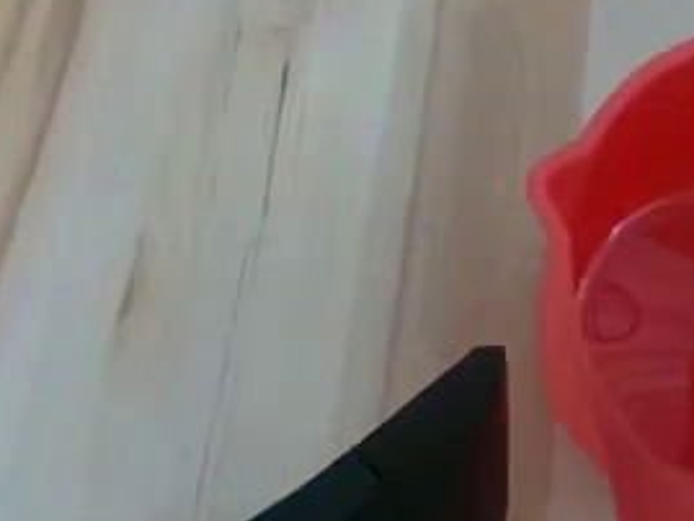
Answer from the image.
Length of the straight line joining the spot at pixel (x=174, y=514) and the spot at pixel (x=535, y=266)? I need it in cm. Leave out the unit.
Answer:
8.1
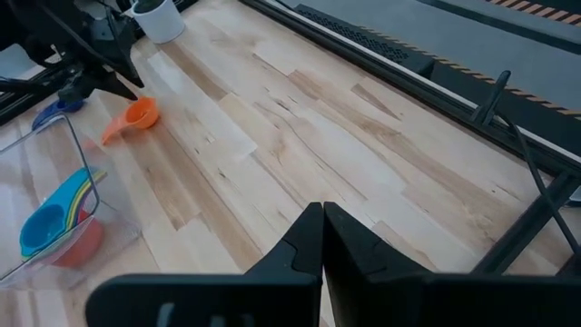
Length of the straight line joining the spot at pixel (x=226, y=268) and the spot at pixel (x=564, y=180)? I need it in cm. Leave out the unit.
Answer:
42.1
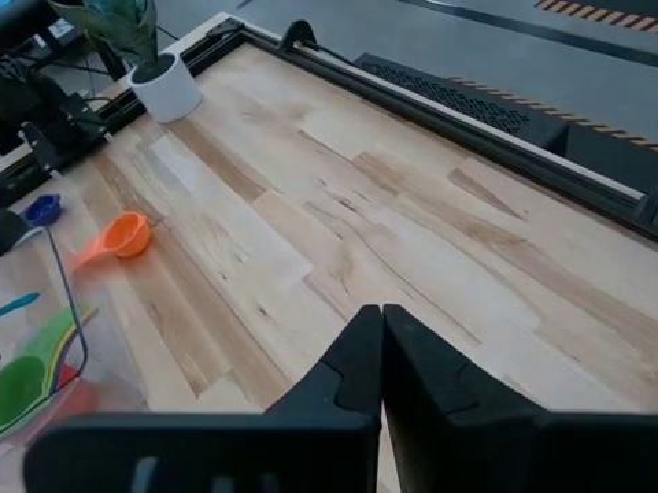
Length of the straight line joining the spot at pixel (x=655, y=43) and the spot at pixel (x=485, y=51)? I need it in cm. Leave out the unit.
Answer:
73.2
